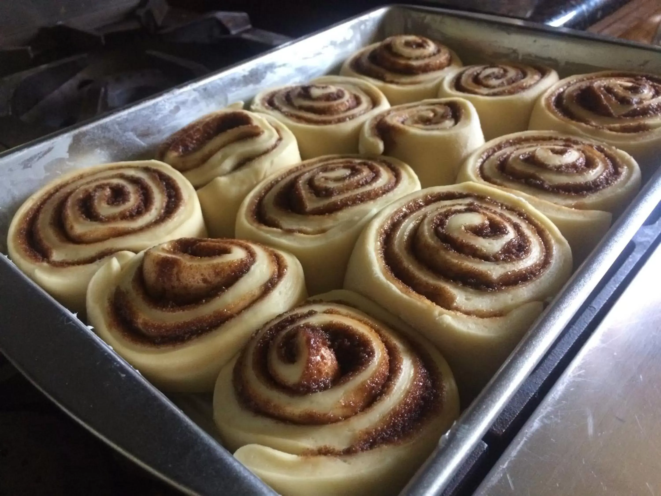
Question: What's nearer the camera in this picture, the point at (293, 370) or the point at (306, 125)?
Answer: The point at (293, 370).

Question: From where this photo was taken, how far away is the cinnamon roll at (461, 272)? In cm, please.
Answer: 30.6 centimeters.

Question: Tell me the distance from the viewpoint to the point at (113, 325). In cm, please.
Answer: 30.3 centimeters.

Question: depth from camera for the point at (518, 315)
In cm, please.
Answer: 29.1 centimeters.

